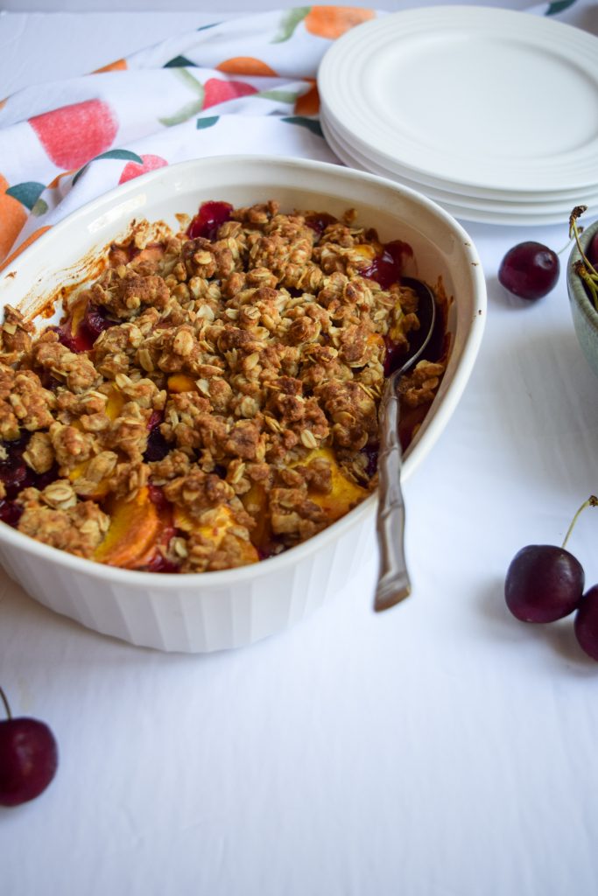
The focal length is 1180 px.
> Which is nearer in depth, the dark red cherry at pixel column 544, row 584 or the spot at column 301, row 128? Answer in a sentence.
Of the dark red cherry at pixel column 544, row 584 and the spot at column 301, row 128, the shallower in depth is the dark red cherry at pixel column 544, row 584.
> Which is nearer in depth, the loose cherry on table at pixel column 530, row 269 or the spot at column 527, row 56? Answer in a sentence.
Of the loose cherry on table at pixel column 530, row 269 and the spot at column 527, row 56, the shallower in depth is the loose cherry on table at pixel column 530, row 269.
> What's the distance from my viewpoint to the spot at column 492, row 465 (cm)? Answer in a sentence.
The spot at column 492, row 465 is at a depth of 42.1 cm.
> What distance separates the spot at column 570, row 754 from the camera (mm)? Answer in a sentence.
Looking through the camera, the spot at column 570, row 754 is about 351 mm away.
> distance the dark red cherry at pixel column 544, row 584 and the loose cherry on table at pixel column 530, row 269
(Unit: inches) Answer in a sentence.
A straight line from the dark red cherry at pixel column 544, row 584 to the loose cherry on table at pixel column 530, row 269 would be 6.0 in long.
